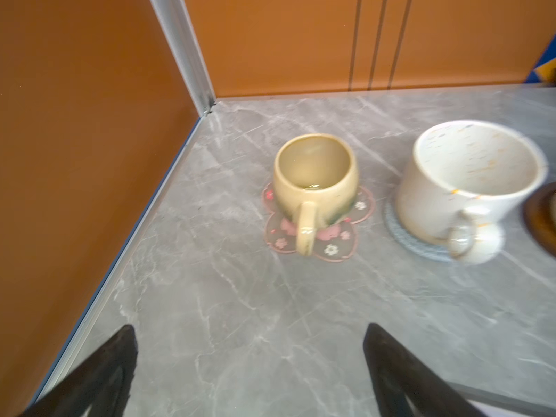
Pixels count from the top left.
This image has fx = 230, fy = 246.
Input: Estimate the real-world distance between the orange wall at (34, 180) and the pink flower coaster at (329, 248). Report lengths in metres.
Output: 0.377
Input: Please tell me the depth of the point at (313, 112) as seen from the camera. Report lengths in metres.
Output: 0.462
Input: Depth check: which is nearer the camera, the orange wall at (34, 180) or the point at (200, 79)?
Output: orange wall at (34, 180)
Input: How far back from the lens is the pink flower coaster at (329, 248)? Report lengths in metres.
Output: 0.303
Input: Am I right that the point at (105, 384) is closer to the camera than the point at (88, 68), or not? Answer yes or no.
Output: yes
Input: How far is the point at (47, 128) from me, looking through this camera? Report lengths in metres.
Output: 0.266
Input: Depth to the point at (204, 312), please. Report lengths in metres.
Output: 0.279
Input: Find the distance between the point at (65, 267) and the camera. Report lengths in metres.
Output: 0.295
